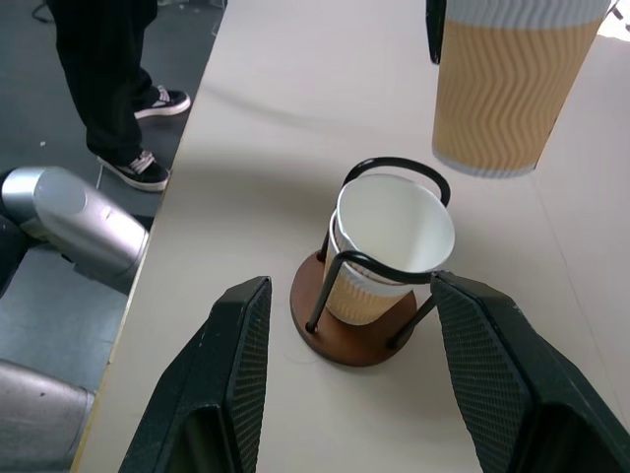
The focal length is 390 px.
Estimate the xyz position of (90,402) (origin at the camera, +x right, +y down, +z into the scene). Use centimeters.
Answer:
(-22.8, 17.3, 39.9)

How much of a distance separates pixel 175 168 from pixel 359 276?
8.58 inches

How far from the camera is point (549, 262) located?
379mm

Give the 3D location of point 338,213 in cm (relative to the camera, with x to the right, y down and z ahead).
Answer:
(1.6, -1.3, 22.2)

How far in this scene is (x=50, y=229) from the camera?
395 mm

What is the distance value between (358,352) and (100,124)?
1.07 meters

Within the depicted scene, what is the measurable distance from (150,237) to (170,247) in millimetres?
19

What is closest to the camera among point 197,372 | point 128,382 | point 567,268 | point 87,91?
point 197,372

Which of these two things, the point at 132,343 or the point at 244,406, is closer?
the point at 244,406

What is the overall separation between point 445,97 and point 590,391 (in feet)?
0.53

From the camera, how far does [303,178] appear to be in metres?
0.37

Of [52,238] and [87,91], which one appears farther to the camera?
[87,91]

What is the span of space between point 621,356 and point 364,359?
0.801 feet

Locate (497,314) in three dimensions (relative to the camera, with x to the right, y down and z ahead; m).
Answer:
(0.036, 0.015, 0.075)

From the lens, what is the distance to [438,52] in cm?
18.8

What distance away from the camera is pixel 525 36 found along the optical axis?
0.500 feet

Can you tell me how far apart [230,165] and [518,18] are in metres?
0.27

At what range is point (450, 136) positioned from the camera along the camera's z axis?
0.650ft

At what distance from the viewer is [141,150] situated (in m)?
1.21

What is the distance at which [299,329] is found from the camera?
289 mm

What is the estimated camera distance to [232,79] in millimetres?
432

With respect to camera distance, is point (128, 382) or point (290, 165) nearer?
point (128, 382)

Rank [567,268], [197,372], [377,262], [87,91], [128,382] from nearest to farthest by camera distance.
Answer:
[197,372]
[377,262]
[128,382]
[567,268]
[87,91]
